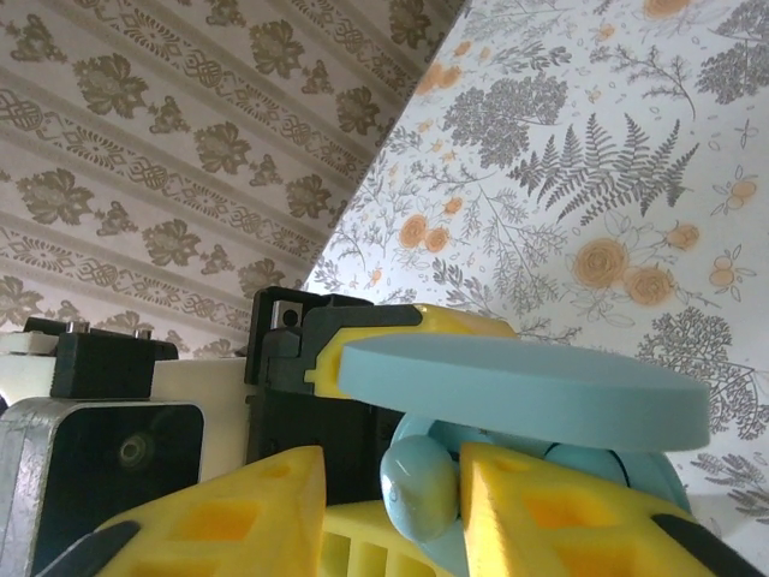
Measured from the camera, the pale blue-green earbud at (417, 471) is 9.2 cm away.
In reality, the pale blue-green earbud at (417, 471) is 1.5 cm wide.
